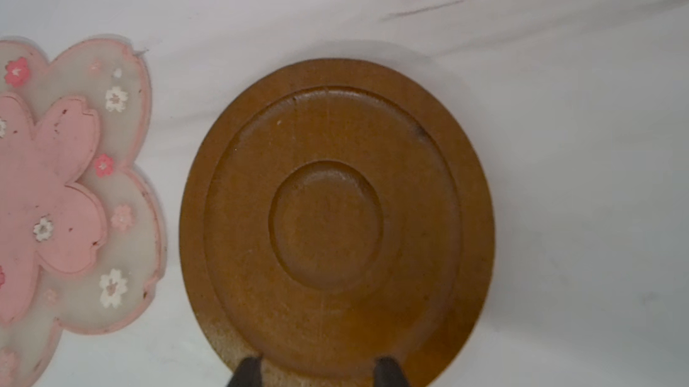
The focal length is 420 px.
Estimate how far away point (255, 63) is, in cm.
16.7
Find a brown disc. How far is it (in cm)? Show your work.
Position in the image: (336, 219)
Edge pixels: (179, 238), (493, 238)
Size in the image = 493 − 179 = 314 px
Physical size ≈ 10.8 cm
Distance from the camera = focal length × physical size / size in the image = 420 × 10.8 / 314 = 14.4 cm
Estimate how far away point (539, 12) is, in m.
0.14
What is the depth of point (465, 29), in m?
0.14
